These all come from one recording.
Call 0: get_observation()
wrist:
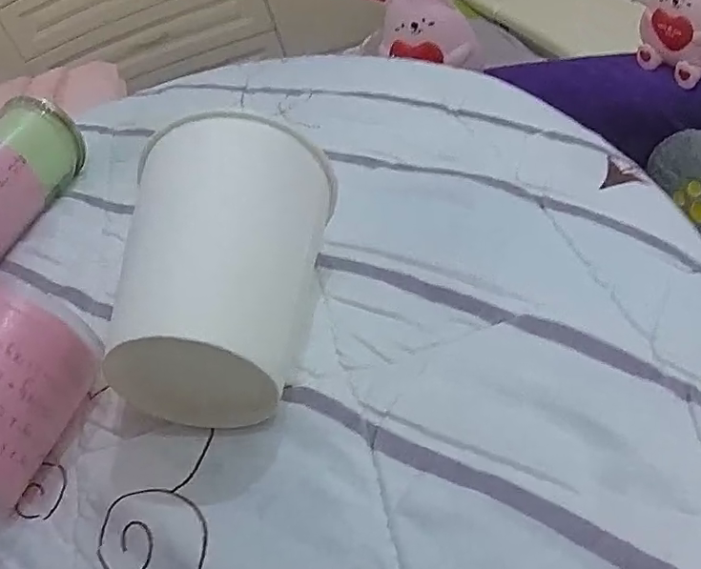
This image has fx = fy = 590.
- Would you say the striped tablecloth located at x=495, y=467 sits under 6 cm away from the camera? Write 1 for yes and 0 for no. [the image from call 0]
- 0
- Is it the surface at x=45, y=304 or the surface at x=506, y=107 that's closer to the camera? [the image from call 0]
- The surface at x=45, y=304
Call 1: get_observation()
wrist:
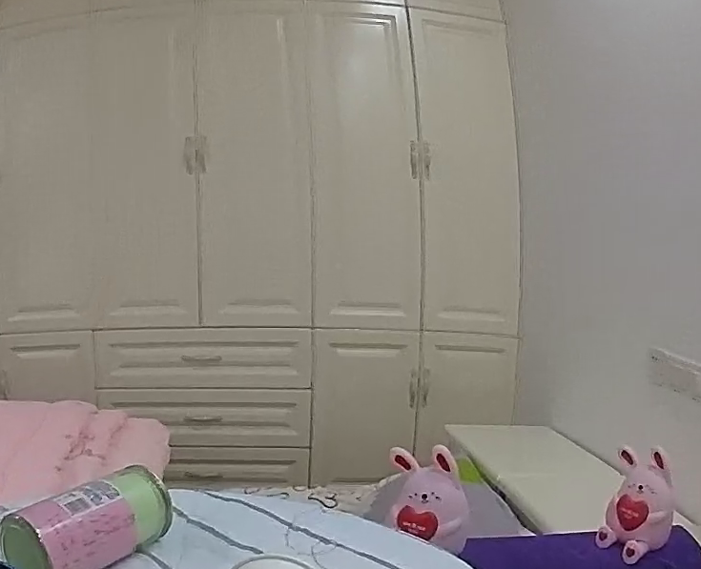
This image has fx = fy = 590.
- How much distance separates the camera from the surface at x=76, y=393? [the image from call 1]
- 195.0 cm
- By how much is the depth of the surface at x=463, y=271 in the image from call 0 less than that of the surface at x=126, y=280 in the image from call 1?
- 177.2 cm
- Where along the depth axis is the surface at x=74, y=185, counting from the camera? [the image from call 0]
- 33.2 cm
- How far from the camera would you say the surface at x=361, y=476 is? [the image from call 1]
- 211.6 cm
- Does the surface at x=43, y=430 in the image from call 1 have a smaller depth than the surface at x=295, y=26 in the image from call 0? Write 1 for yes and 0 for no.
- 1
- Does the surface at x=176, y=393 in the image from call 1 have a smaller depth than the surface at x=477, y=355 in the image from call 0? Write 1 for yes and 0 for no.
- 0
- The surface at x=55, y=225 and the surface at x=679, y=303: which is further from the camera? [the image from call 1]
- The surface at x=55, y=225
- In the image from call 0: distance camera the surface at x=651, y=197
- 23.4 cm
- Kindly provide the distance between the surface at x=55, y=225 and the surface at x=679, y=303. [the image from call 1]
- 196.2 cm
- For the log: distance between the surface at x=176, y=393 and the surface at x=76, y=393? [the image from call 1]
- 37.7 cm
